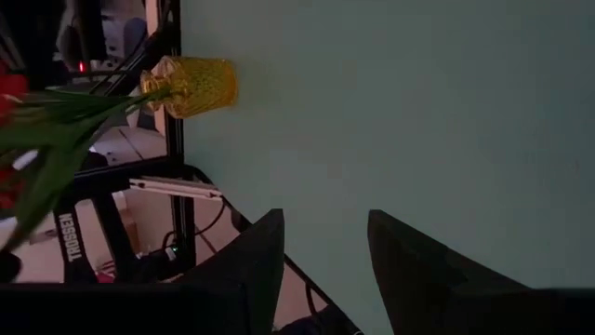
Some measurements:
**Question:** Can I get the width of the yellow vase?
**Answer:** My estimate is 6.9 centimeters.

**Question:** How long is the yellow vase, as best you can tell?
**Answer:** Probably 10.7 centimeters.

